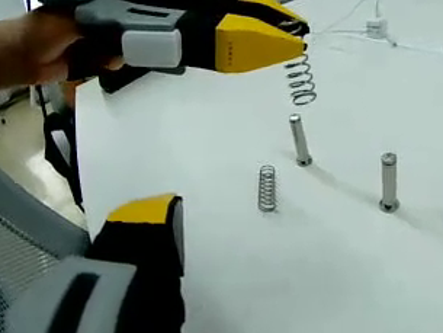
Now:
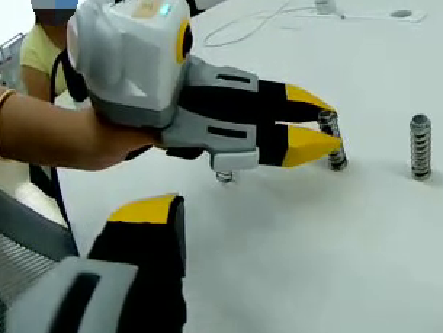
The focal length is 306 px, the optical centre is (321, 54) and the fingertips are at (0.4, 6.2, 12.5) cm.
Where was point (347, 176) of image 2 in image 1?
[397, 218]
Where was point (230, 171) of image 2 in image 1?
[273, 200]
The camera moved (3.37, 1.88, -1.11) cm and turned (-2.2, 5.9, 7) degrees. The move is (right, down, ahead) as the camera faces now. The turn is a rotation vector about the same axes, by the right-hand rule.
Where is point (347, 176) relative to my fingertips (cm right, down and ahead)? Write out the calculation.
Match in image 1: (397, 218)
Lens distortion: too large to triangulate
Depth ≈ 24.2 cm
Right of the camera ≈ 2.2 cm
Down from the camera ≈ 10.2 cm
From the fingertips = (right, down, depth) - fingertips = (2.2, 10.2, 24.2) - (0.4, 6.2, 12.5) = (1.8, 4.0, 11.7) cm
Is that point where the fingertips would close? no
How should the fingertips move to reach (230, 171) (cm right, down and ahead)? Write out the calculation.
Match in image 1: (273, 200)
Lens distortion: too large to triangulate
Depth ≈ 26.9 cm
Right of the camera ≈ -8.8 cm
Down from the camera ≈ 11.2 cm
From the fingertips = (right, down, depth) - fingertips = (-8.8, 11.2, 26.9) - (0.4, 6.2, 12.5) = (-9.2, 5.0, 14.4) cm
Is that point where the fingertips would close? no
